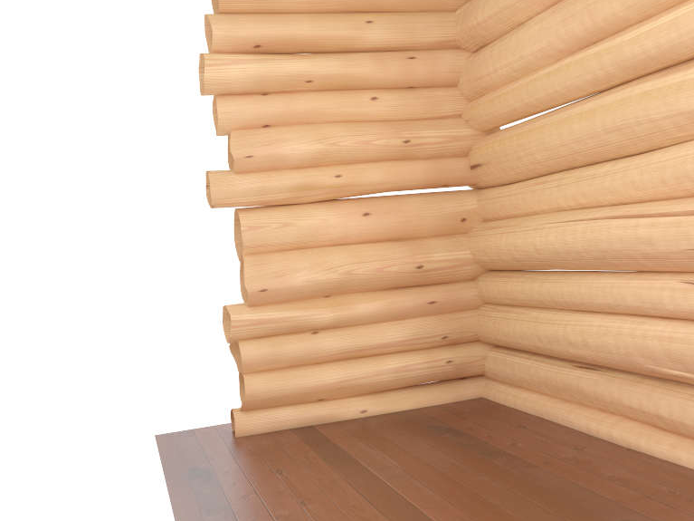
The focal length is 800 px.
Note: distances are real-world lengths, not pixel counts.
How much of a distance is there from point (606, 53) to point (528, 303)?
223cm

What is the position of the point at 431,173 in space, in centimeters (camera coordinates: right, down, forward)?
(78, -81, 746)

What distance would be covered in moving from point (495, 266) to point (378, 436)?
188cm

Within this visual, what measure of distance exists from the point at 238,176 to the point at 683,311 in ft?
12.6

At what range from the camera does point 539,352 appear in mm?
6588

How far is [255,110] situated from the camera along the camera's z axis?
695 centimetres

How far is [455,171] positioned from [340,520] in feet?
12.8

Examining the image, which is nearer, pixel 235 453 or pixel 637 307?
pixel 637 307

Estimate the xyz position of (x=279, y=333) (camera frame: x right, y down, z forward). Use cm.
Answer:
(-60, 65, 708)

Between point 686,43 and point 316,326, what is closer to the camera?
point 686,43

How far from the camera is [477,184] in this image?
7676 millimetres

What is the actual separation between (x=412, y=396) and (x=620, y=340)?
2.47 metres

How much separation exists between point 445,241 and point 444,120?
1126 millimetres

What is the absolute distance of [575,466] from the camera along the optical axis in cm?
508

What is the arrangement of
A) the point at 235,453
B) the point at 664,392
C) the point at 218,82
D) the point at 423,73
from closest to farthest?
the point at 664,392 → the point at 235,453 → the point at 218,82 → the point at 423,73

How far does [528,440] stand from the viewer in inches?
229

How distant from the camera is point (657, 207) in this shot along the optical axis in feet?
16.4

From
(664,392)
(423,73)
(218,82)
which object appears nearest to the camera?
(664,392)

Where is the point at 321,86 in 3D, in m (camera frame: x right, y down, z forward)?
(-0.22, -1.54, 7.12)

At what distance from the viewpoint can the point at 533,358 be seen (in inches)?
268

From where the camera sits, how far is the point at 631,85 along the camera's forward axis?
5.24m

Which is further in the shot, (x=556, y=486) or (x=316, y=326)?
(x=316, y=326)

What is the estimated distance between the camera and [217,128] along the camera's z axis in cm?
693
